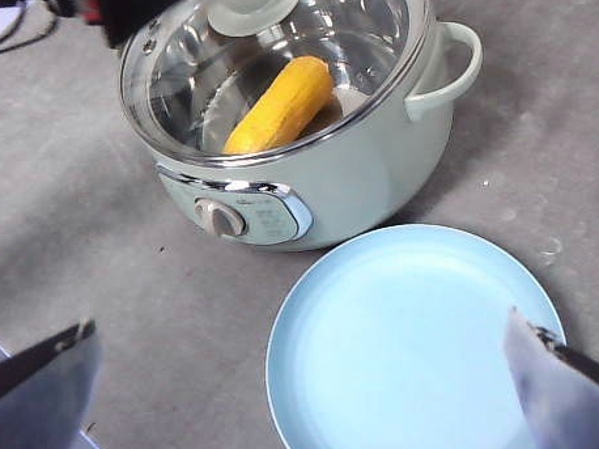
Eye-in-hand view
The gripper tips — how far from the plate at (410, 361) in millimeters? -> 296 mm
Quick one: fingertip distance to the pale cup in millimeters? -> not in the image
Still short of the corn at (279, 105) after the jaws advance 200 mm straight ahead? (Y/N) -> Y
